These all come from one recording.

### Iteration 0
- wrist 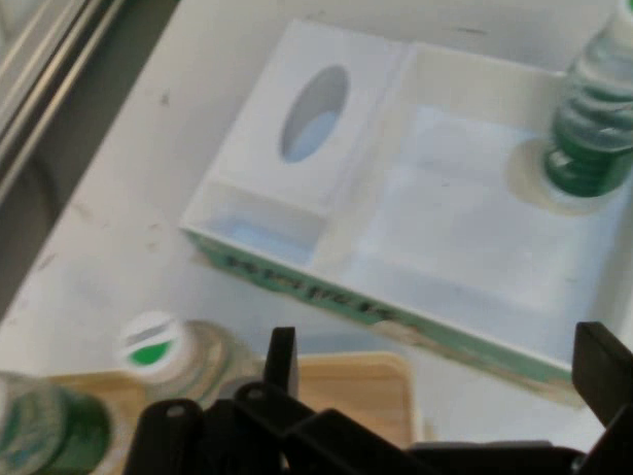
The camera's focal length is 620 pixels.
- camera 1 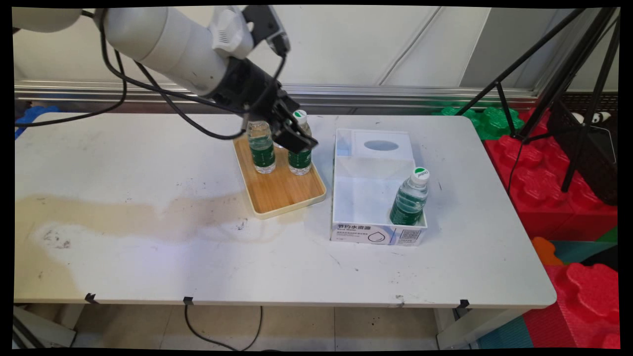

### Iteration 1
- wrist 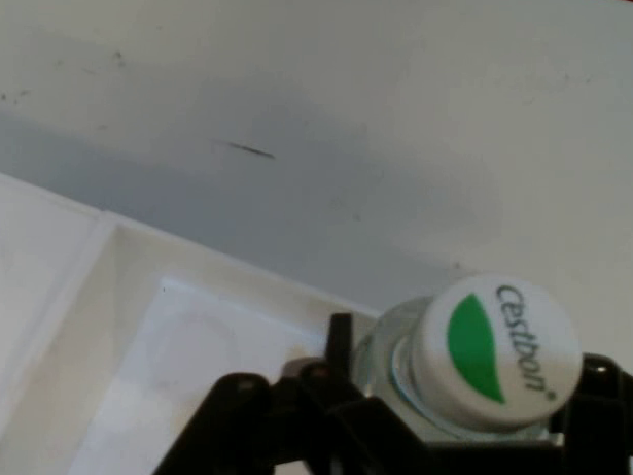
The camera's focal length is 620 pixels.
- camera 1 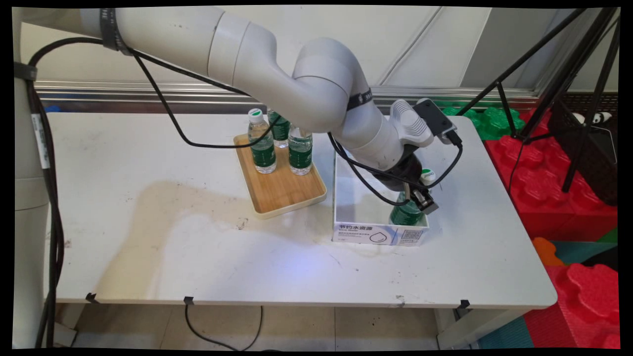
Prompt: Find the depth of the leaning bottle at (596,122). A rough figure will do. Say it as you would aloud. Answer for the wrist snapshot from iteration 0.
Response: Fifteen inches

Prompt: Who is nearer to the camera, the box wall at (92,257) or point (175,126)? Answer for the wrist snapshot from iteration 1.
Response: The box wall at (92,257)

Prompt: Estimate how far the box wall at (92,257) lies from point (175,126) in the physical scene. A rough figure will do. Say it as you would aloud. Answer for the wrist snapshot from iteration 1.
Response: Five inches

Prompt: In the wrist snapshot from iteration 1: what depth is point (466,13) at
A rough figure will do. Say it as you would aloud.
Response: Sixteen inches

